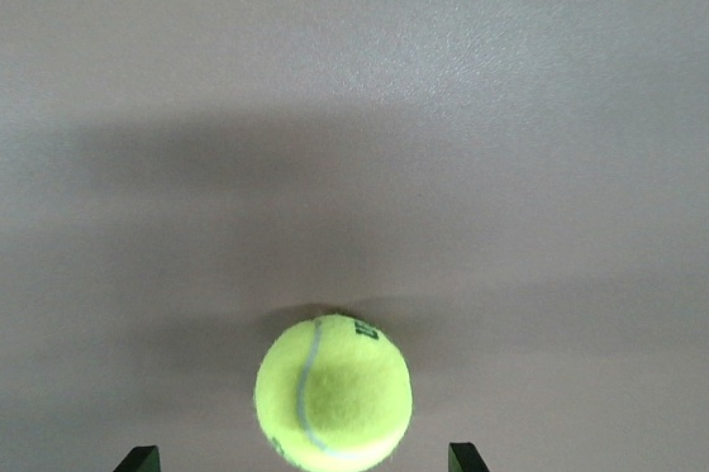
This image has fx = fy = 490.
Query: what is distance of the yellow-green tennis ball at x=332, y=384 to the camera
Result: About 18.8 centimetres.
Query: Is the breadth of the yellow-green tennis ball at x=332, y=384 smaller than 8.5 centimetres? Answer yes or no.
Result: Yes.
